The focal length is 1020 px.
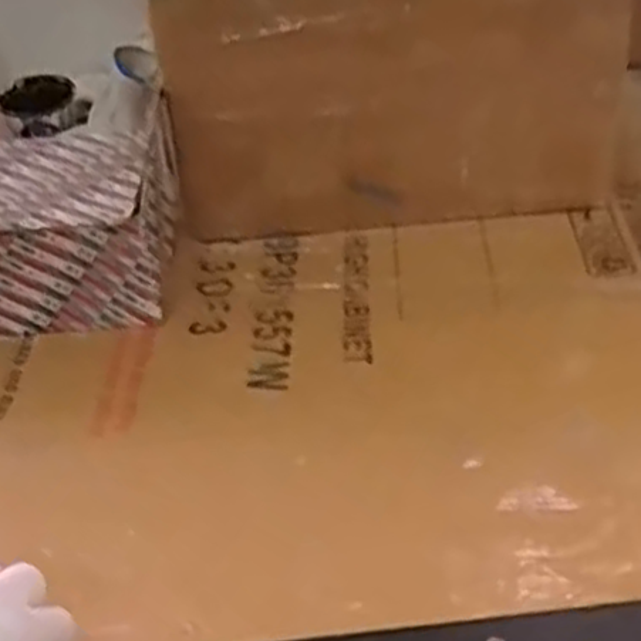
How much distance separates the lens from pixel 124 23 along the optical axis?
113.1cm

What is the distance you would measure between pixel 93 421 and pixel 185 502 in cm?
10.0

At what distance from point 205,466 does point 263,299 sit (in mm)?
185

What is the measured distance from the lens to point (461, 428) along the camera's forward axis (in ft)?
2.270

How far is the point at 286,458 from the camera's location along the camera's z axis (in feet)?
2.211

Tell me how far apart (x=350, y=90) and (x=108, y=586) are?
42.4cm

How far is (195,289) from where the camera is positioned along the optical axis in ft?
2.661

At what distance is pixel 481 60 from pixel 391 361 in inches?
9.51

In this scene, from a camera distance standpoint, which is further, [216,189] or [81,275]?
[216,189]

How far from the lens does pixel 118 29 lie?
1.132 m

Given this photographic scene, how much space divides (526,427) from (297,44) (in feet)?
1.080

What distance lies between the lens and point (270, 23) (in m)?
0.755

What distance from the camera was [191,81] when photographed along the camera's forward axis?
2.593 feet

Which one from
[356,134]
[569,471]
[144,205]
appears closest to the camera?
[569,471]

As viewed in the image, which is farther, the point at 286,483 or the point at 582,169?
the point at 582,169

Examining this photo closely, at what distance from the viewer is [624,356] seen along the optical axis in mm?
729

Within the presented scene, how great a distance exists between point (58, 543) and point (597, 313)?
1.386 feet

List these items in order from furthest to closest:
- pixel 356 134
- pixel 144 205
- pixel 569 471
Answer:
pixel 356 134, pixel 144 205, pixel 569 471

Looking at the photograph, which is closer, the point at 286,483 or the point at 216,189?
the point at 286,483

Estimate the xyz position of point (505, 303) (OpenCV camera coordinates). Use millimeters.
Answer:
(141, -12, 783)

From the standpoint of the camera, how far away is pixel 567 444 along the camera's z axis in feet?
2.203

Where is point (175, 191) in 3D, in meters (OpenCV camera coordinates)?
(-0.121, -0.107, 0.846)

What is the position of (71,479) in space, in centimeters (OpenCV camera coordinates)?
(-16.2, 10.4, 65.2)
